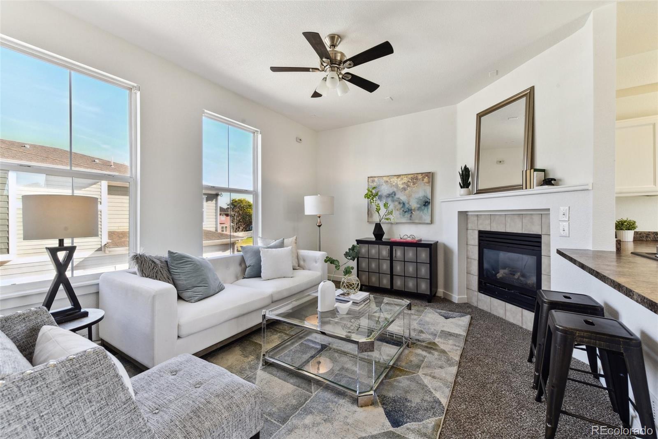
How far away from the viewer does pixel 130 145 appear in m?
2.55

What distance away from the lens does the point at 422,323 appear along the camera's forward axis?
9.59 feet

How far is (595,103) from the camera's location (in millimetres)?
2129

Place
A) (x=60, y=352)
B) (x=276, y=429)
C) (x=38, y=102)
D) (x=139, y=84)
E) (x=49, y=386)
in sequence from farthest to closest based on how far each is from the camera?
(x=139, y=84)
(x=38, y=102)
(x=276, y=429)
(x=60, y=352)
(x=49, y=386)

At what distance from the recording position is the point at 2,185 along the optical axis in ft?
6.24

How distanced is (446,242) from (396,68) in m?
2.41

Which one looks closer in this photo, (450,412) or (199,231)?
(450,412)

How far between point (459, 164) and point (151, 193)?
150 inches

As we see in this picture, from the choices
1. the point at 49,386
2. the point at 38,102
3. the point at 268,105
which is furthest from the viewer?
the point at 268,105

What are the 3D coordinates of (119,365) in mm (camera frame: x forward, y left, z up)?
(900, 712, -496)

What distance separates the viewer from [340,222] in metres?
4.83

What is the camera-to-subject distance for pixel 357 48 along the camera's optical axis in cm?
252

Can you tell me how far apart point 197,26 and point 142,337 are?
247 centimetres

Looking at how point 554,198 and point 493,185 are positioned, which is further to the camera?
point 493,185

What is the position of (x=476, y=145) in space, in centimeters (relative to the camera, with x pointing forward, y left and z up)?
(344, -191, 96)

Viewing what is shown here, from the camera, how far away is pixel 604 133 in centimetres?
211

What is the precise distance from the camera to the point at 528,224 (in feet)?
9.33

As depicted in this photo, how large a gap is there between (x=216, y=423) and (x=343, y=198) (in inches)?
159

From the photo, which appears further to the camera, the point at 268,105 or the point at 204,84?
the point at 268,105

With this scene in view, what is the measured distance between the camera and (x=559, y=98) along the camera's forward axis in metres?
2.46

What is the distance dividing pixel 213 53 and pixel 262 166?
5.17ft

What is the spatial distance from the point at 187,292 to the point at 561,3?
12.3ft

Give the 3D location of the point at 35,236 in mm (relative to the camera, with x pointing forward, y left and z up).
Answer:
(1582, 1748, -102)
